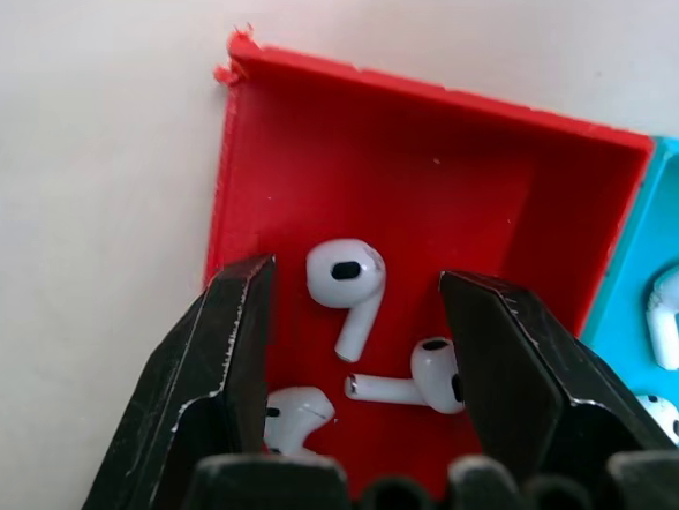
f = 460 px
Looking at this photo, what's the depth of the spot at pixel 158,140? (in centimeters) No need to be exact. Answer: 10
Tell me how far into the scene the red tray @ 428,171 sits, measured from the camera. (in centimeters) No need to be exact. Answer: 10
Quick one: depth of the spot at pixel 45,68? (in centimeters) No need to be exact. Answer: 9
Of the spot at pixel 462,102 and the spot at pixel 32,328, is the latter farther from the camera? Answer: yes
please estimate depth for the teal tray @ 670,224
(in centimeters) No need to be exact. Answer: 11
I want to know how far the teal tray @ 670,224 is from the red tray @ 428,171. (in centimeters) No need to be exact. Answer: 6
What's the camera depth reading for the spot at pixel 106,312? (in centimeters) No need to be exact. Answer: 11
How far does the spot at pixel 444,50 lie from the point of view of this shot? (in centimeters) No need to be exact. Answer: 10
